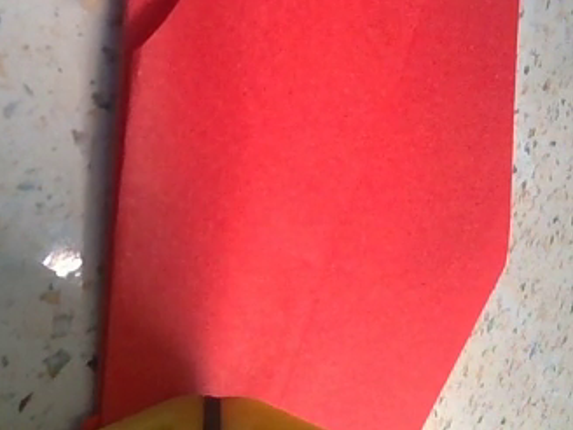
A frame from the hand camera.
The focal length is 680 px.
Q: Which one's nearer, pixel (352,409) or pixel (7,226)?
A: Pixel (7,226).
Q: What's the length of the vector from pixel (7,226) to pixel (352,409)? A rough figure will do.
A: Approximately 3in.
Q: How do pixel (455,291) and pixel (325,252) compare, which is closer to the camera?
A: Pixel (325,252).
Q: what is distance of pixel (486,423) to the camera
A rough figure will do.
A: Approximately 7in.
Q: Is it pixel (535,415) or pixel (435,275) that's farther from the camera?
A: Pixel (535,415).
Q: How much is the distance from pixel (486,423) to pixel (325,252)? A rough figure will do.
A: Approximately 4in.
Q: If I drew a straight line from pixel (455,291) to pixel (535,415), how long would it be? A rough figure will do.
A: Approximately 4in.
